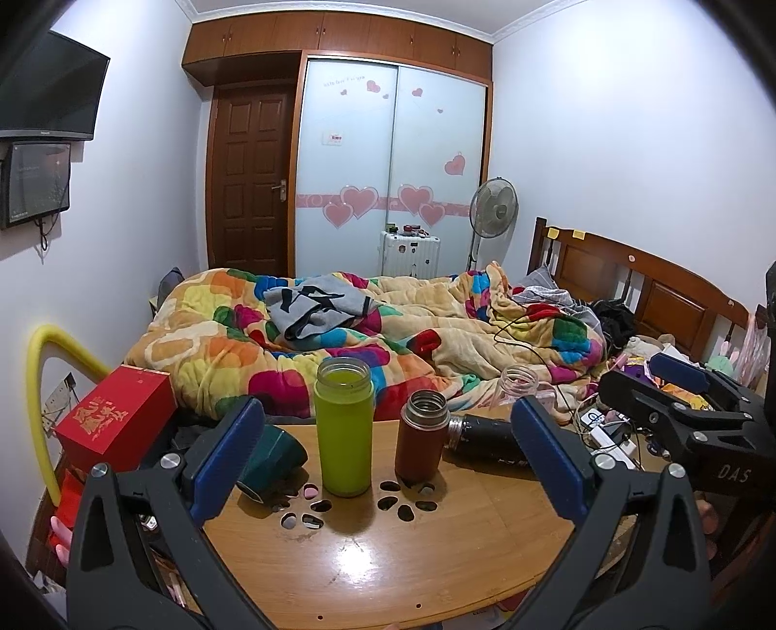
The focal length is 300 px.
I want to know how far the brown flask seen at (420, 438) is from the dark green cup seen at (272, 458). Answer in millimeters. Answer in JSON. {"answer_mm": 178}
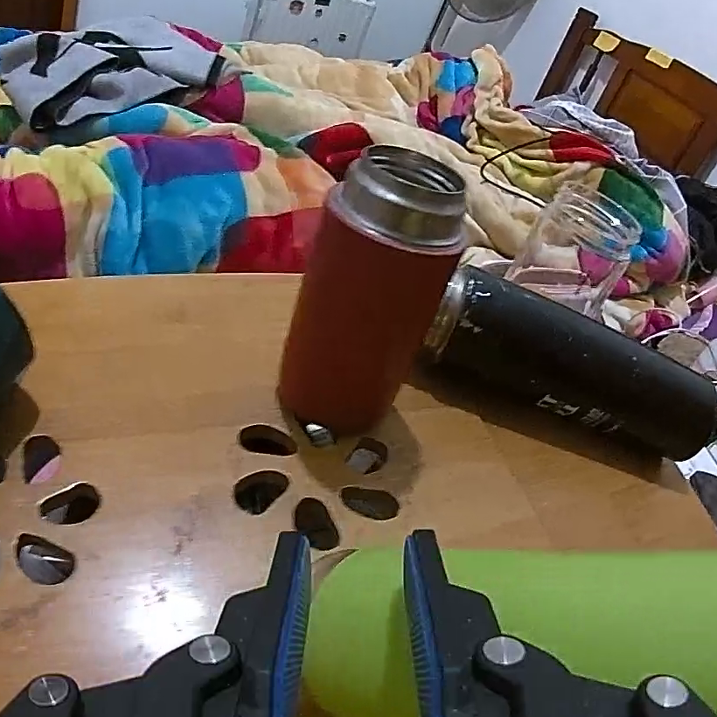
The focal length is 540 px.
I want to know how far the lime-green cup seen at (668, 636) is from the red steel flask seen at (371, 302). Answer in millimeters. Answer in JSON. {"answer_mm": 157}
